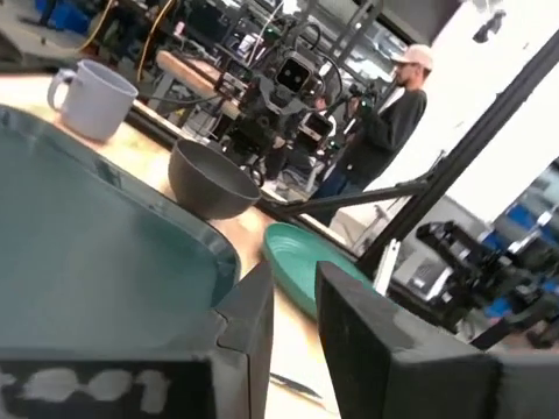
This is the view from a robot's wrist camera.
Say which is more distant from the camera: the spot at pixel (129, 229) or the spot at pixel (452, 128).
Answer:
The spot at pixel (452, 128)
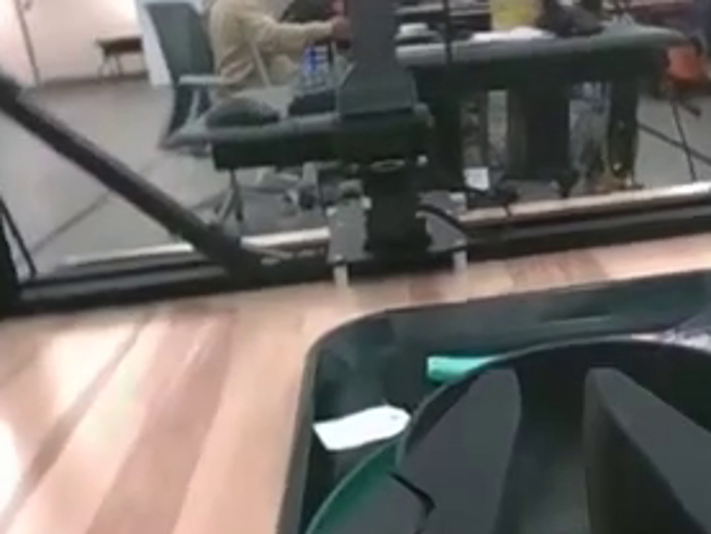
Say which is more distant from the camera: the spot at pixel (301, 250) or the spot at pixel (265, 530).
Answer:
The spot at pixel (301, 250)
